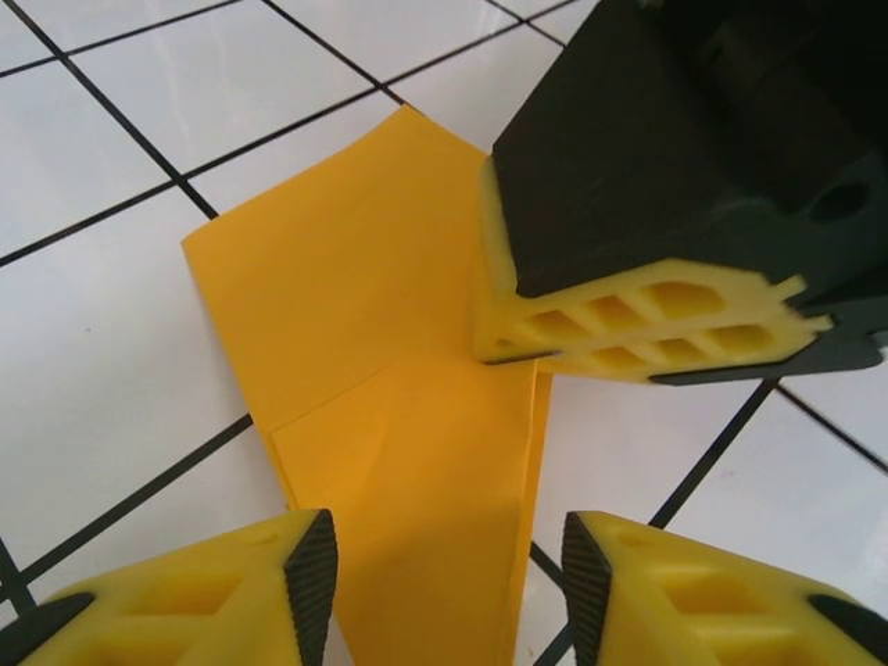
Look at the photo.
How far do the arm's fingertips sit from the orange-yellow sheet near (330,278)?
Close to 4.4 inches.
